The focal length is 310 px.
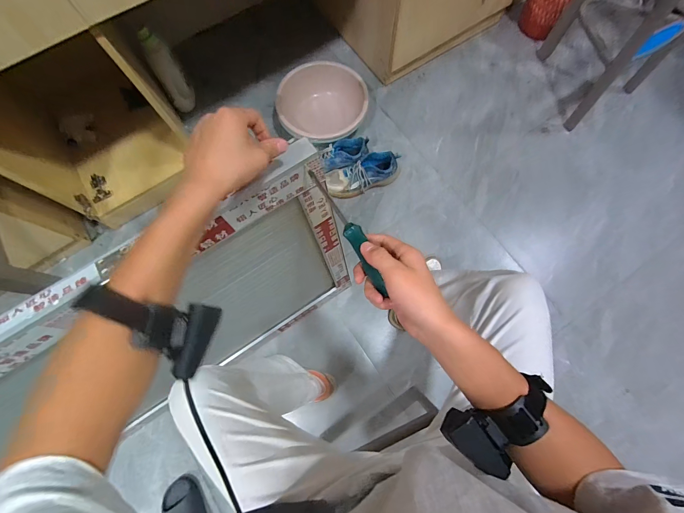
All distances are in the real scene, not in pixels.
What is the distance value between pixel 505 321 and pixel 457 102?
1.03 metres

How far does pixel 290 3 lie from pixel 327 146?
0.82 metres

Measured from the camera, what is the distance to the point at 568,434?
29.5 cm

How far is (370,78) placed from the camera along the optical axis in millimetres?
1291

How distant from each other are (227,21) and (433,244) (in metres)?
1.30

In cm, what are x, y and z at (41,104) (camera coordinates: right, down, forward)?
(-90.5, -45.8, 94.2)

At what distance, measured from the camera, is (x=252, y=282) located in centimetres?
82.5

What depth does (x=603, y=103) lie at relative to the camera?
1.17 metres

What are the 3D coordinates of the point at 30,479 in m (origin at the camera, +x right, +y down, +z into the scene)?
(-0.187, 0.134, 0.187)

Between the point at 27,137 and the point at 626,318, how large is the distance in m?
1.91

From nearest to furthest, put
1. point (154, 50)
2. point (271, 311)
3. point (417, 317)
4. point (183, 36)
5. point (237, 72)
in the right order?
point (417, 317), point (271, 311), point (154, 50), point (183, 36), point (237, 72)

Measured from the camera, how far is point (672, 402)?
0.91 m

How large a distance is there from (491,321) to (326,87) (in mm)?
963

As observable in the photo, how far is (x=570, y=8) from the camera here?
3.638 feet

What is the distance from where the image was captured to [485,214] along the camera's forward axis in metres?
1.10

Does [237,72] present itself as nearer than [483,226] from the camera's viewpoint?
No

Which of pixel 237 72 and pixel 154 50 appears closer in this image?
pixel 154 50

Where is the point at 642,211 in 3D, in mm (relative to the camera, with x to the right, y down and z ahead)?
(1052, -158, 1091)

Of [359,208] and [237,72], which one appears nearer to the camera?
[359,208]

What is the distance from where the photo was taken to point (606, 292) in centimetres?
99.0

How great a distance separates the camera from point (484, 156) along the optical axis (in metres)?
1.15

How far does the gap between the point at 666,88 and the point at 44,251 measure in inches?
87.49

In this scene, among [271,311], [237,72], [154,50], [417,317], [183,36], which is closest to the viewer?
[417,317]
